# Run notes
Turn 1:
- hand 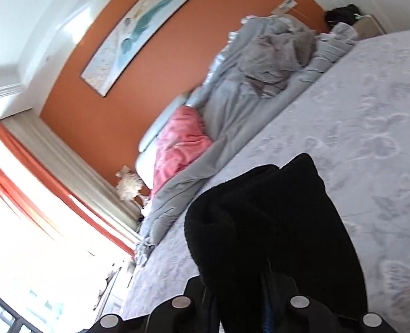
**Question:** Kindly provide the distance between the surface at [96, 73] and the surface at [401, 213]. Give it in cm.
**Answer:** 248 cm.

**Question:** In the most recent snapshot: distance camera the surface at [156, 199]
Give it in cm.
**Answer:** 125 cm.

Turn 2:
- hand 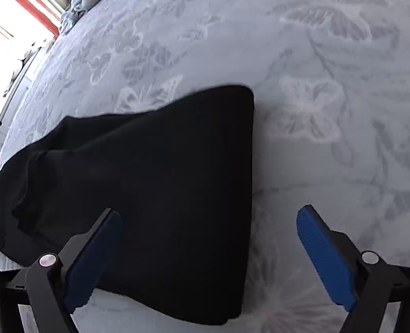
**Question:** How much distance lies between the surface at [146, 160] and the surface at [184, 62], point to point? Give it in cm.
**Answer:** 14 cm.

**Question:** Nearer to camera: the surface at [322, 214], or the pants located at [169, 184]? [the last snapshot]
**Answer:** The surface at [322, 214].

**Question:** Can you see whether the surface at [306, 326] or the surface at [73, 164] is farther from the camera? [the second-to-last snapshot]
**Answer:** The surface at [73, 164].

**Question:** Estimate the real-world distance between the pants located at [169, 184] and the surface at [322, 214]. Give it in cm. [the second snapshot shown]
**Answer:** 11 cm.

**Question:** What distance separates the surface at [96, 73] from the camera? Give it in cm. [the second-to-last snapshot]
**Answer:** 207 cm.

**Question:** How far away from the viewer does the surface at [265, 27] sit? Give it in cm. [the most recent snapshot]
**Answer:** 24 cm.

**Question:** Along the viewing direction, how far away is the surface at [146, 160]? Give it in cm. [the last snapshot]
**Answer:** 21 cm.

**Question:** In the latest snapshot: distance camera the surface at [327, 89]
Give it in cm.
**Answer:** 18 cm.

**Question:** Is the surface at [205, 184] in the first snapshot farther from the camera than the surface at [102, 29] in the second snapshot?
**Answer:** Yes.

